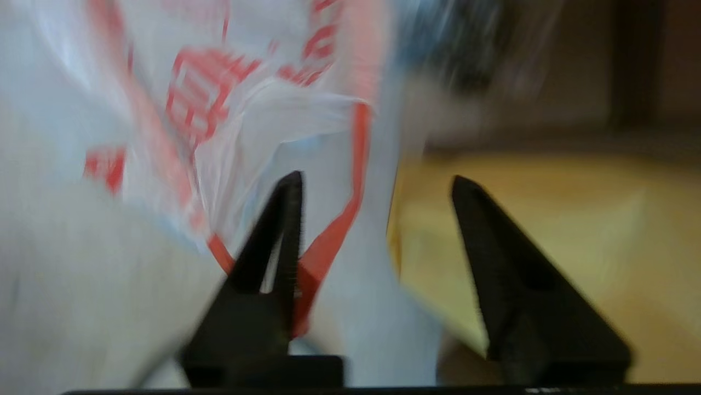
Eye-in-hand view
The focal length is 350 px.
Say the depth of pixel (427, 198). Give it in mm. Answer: ~341 millimeters
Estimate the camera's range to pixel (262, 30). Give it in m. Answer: ~0.364 meters
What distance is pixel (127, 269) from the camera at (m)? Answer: ~0.355 meters
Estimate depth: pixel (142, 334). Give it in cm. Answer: ~36.8 centimeters
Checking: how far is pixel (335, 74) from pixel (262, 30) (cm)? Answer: ~8.8 centimeters
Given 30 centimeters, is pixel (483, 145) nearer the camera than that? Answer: no
